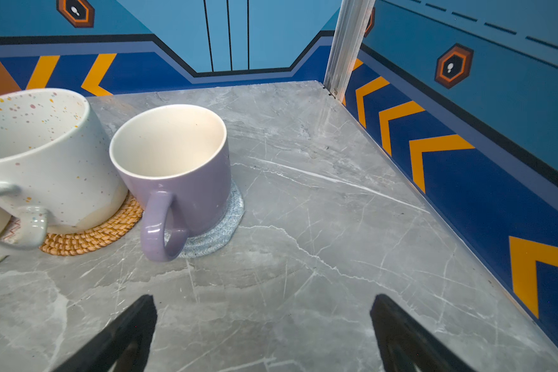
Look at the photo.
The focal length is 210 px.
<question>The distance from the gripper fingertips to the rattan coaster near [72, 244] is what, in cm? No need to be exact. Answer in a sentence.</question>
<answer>The gap from the gripper tips to the rattan coaster near [72, 244] is around 21 centimeters.</answer>
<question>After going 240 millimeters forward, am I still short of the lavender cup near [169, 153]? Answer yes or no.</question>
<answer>No</answer>
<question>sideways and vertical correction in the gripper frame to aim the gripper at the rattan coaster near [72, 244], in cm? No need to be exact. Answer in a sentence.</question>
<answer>The in-plane displacement from the gripper axis to the rattan coaster near [72, 244] amounts to 18 centimeters to the left and 5 centimeters down.</answer>
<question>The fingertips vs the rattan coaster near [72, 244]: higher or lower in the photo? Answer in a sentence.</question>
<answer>In the photo, the fingertips appear lower than the rattan coaster near [72, 244].</answer>
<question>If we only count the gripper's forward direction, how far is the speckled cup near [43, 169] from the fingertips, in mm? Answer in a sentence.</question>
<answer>Along where the gripper points, the separation between its tips and the speckled cup near [43, 169] is 74 millimeters.</answer>
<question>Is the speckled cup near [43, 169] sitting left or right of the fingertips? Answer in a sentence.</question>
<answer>With the gripper as reference, the speckled cup near [43, 169] sits to the left.</answer>
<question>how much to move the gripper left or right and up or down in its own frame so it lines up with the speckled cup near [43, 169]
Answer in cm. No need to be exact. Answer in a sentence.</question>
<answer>To center the speckled cup near [43, 169] on the tool axis, the gripper moves 15 centimeters to the left and 3 centimeters up.</answer>
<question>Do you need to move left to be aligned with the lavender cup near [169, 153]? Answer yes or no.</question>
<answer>Yes</answer>
